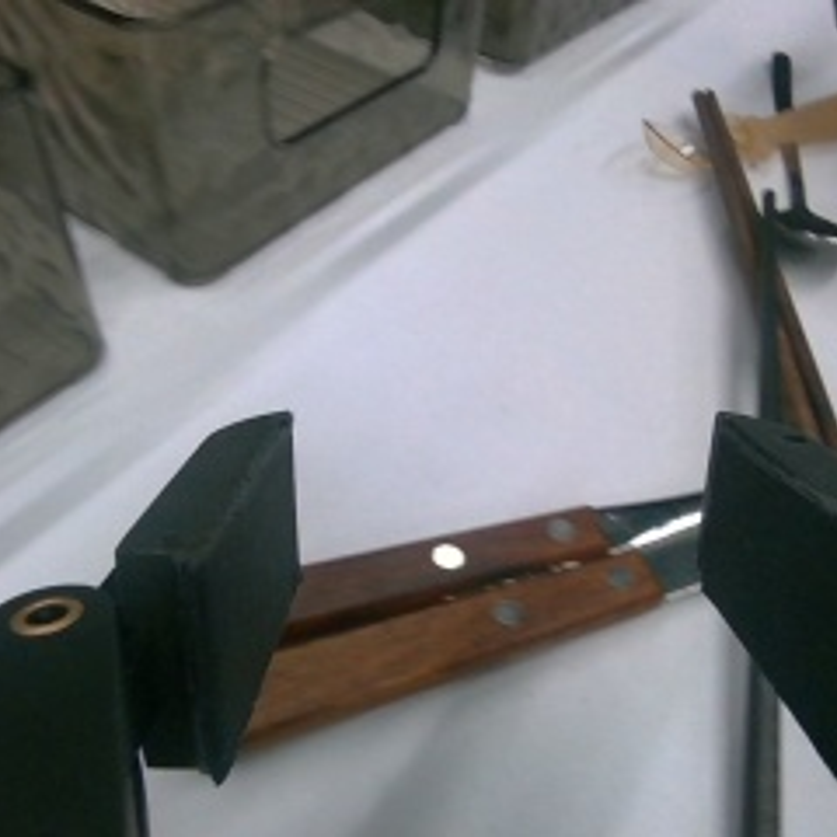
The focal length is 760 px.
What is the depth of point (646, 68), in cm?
35.0
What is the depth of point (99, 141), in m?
0.20
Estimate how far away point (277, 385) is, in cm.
20.4
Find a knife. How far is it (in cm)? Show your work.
Position in the image: (413, 612)
Opposite edges: (446, 537), (487, 660)
Size in pixels = sqrt((487 - 446)^2 + (660 - 537)^2) = 130 px
True size: about 2.8 cm
Distance from the camera = focal length * true size / size in pixels = 760 * 2.8 / 130 = 16.4 cm
